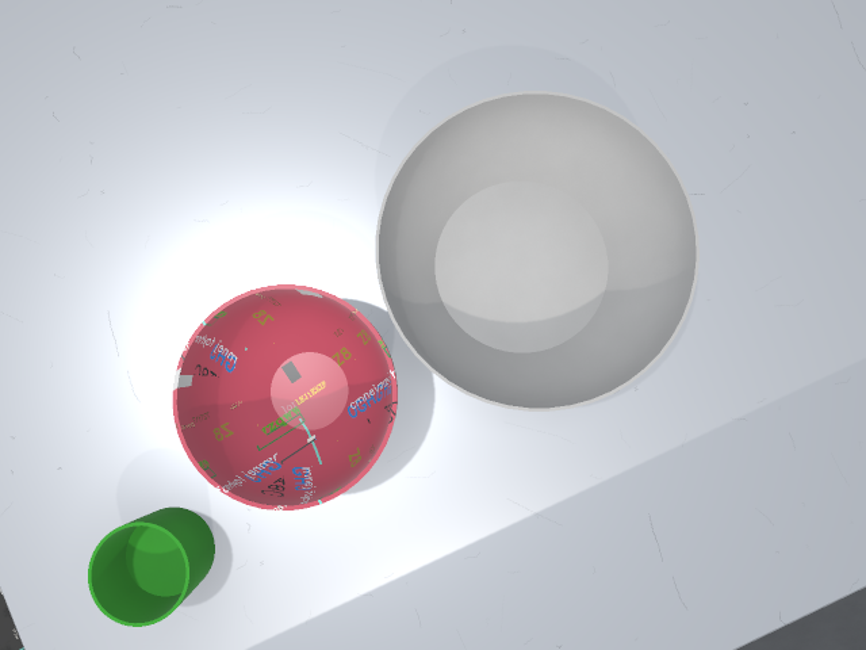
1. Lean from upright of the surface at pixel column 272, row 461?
38°
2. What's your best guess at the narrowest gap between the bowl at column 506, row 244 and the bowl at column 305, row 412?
1 cm
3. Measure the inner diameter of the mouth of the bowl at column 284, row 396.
11 cm
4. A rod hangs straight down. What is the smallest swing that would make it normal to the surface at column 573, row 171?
53°
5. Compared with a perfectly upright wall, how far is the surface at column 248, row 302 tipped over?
7°
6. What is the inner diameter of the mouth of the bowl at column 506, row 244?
16 cm
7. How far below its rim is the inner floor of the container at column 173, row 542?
3 cm
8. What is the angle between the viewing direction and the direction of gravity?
4°
